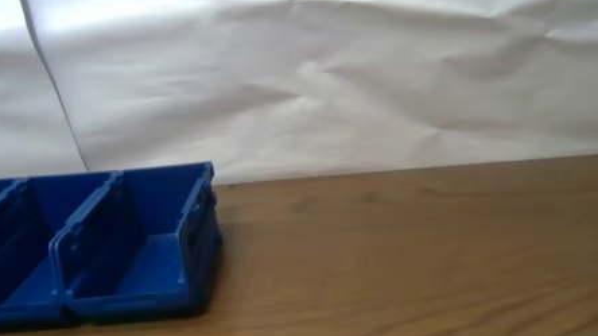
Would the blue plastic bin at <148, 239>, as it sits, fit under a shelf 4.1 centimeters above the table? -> nope
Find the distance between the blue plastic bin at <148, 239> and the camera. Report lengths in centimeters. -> Its depth is about 48.7 centimeters.
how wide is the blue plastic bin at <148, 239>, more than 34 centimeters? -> nope
